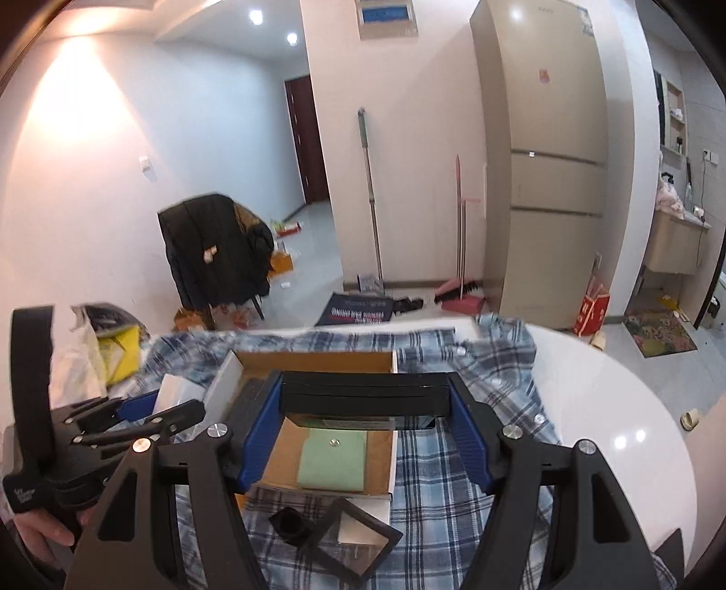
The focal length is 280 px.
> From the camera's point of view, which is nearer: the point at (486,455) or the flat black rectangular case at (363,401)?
The point at (486,455).
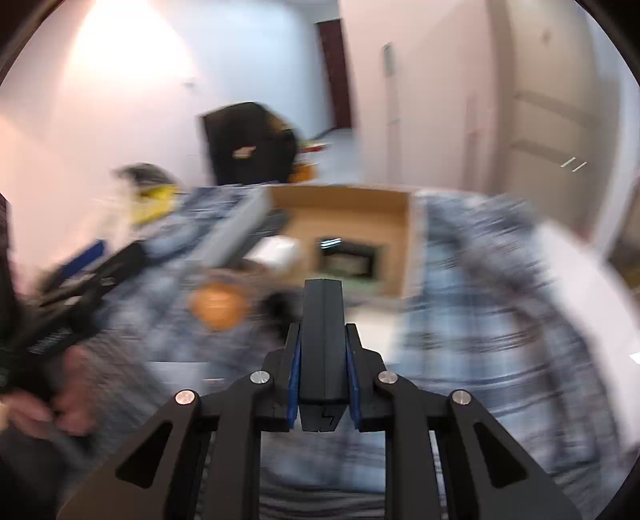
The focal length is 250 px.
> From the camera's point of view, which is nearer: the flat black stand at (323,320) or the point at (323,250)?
The flat black stand at (323,320).
